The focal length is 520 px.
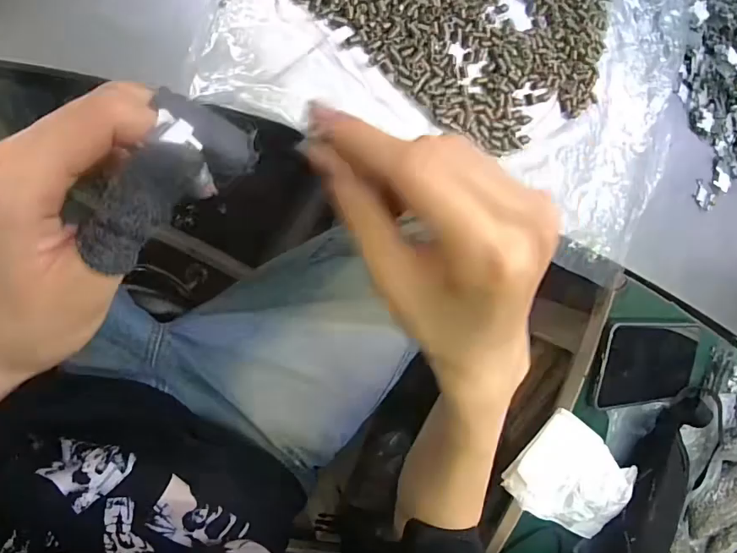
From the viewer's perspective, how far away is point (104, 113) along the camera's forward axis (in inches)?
5.71

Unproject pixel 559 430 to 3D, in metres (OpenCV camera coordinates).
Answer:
(0.165, 0.121, 0.401)

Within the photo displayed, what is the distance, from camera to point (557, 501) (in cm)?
41.3

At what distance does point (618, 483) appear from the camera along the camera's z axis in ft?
1.34

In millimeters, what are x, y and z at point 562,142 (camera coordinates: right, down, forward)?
(143, -96, 348)

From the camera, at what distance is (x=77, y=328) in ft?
0.56

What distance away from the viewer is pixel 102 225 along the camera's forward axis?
15.0 centimetres

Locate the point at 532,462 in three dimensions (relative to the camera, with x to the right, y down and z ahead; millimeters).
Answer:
(145, 149, 403)

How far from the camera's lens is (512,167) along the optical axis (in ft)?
1.07

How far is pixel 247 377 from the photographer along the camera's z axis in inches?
18.18

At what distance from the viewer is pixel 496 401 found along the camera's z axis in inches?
10.28

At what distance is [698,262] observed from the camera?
44.6 cm
